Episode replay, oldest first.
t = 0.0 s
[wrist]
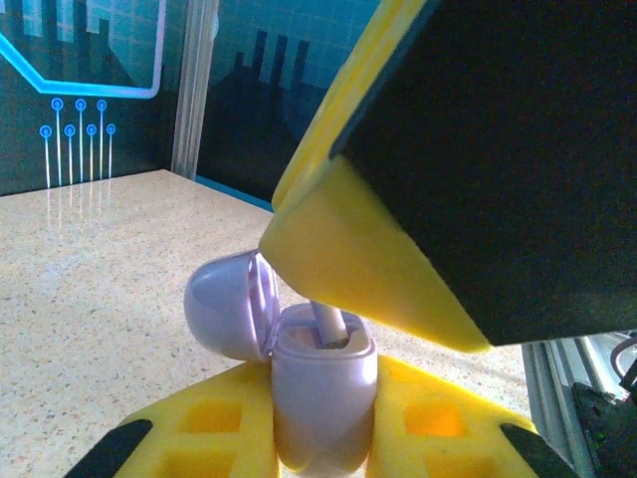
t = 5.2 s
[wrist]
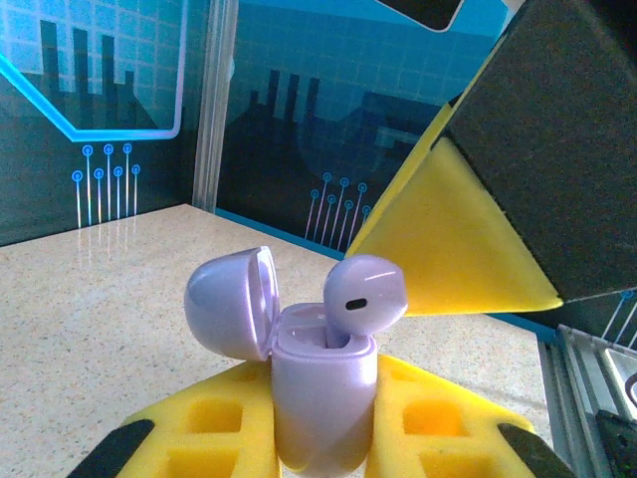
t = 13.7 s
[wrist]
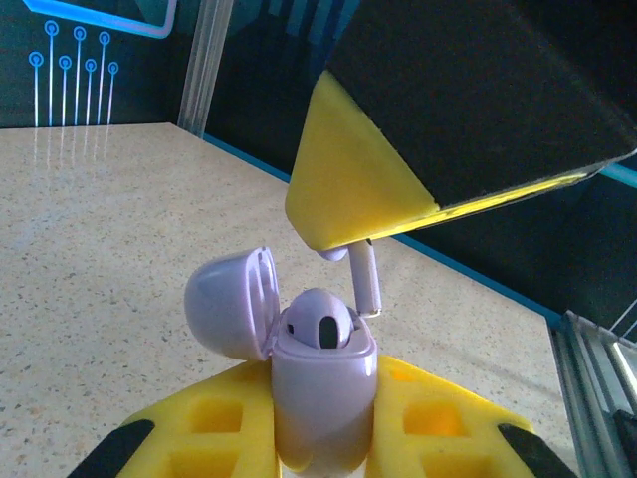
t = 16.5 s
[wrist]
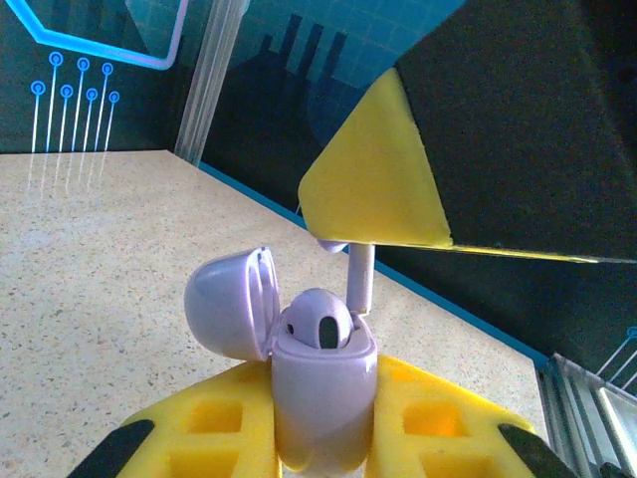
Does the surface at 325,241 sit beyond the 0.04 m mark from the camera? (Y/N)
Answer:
Y
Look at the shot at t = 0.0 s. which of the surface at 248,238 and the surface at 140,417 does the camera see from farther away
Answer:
the surface at 248,238
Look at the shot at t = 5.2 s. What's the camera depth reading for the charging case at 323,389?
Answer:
roughly 0.065 m
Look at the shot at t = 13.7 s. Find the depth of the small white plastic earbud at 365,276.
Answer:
roughly 0.093 m
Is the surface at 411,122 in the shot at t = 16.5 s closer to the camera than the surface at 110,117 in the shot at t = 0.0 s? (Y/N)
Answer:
Y
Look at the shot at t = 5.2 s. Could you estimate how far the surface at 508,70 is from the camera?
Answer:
roughly 0.065 m
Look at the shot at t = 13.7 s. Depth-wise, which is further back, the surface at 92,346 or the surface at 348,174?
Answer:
the surface at 92,346
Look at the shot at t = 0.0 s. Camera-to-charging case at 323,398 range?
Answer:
roughly 0.071 m
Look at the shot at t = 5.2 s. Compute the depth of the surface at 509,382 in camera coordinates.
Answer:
roughly 0.463 m
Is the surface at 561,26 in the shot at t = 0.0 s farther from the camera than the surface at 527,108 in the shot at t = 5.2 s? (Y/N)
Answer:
N
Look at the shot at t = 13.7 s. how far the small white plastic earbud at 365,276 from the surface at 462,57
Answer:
roughly 0.050 m
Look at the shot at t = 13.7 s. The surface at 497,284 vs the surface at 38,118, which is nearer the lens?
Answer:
the surface at 38,118
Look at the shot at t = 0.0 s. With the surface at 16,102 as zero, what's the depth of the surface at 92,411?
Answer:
roughly -0.234 m
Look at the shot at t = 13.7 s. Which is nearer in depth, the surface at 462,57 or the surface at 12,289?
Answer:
the surface at 462,57
